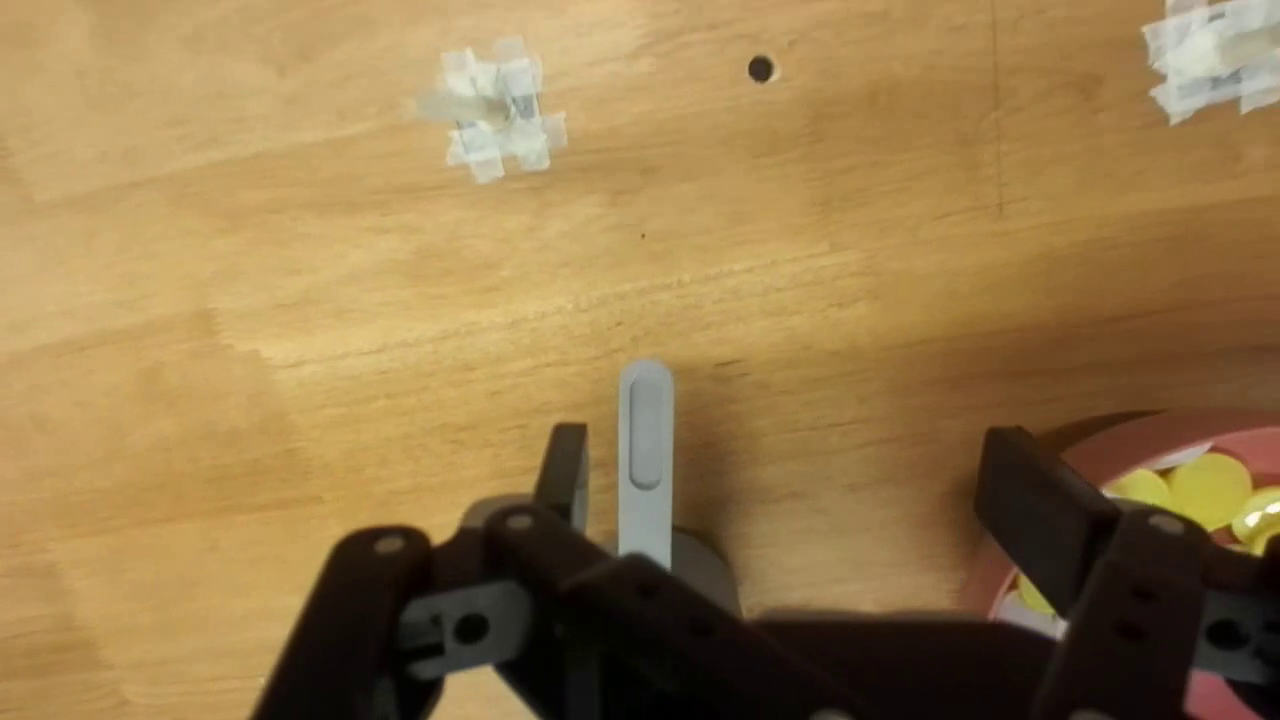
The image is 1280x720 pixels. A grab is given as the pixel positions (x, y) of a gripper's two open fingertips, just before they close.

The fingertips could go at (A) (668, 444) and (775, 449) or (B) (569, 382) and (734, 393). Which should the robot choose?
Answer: B

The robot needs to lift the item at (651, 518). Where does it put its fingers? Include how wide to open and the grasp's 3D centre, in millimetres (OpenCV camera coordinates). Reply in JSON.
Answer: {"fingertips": [[596, 430], [703, 432]], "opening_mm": 40, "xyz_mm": [2, 25, 274]}

